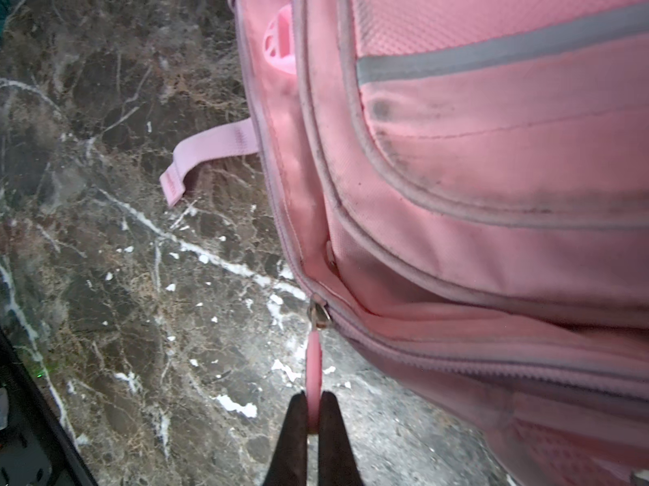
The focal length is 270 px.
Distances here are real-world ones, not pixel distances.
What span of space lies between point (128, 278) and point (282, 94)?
18.7cm

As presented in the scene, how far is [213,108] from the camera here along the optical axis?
0.203 metres

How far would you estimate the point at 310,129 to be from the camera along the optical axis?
12.0cm

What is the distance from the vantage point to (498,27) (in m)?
0.099

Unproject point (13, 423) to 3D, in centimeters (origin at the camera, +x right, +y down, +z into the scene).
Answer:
(-28.7, 15.5, 22.9)

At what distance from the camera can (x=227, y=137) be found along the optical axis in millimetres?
191

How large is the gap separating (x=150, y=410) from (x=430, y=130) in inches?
9.92

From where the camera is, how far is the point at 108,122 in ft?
0.777

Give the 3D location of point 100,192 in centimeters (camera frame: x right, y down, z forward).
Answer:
(-20.0, -4.2, 23.3)

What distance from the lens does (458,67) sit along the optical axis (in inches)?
4.01

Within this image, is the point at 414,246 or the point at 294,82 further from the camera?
the point at 294,82

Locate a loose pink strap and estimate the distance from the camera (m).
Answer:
(209, 151), 0.194 m

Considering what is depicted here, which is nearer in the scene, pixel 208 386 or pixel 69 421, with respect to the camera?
pixel 208 386

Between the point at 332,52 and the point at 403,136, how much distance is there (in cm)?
4.6

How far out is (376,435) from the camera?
150 millimetres

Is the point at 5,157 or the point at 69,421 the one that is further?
the point at 5,157

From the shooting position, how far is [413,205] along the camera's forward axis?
106mm

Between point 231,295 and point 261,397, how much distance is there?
0.065 meters
